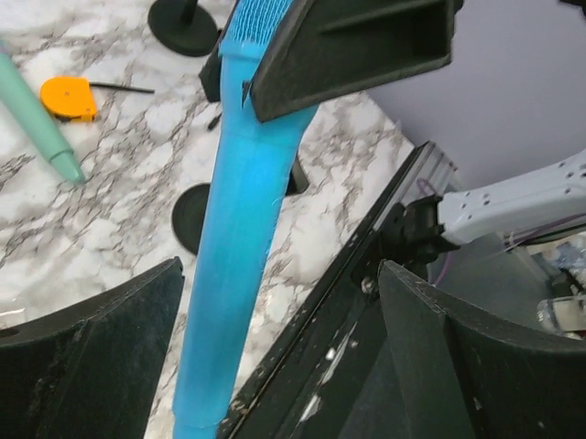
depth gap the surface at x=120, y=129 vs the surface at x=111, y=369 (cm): 39
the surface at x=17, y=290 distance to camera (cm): 38
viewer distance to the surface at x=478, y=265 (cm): 74
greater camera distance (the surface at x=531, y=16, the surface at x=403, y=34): surface at x=531, y=16
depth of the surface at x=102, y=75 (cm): 49
